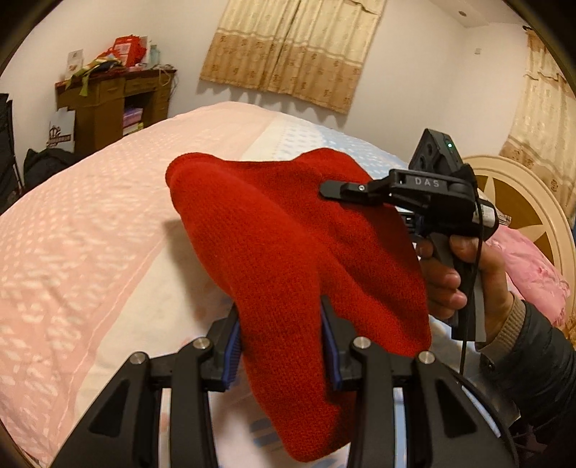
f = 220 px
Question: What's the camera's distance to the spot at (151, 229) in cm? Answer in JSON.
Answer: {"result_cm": 22.0}

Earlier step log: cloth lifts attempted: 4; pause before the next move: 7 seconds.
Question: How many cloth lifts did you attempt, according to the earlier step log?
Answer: 4 lifts

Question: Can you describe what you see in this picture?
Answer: A room with a large bed or similar flat surface covered in a pale sheet, a red cloth item held up in front of the camera, a black hand-held device gripped by a person's hand on the right, and patterned curtains and a wooden cabinet in the background.

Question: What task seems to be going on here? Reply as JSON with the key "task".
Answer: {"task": "handling a red cloth item over a bed-like surface"}

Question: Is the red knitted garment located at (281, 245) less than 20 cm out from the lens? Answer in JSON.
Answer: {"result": true}

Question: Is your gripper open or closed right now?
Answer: I can't tell for sure, because the red cloth covers the space between the black fingers.

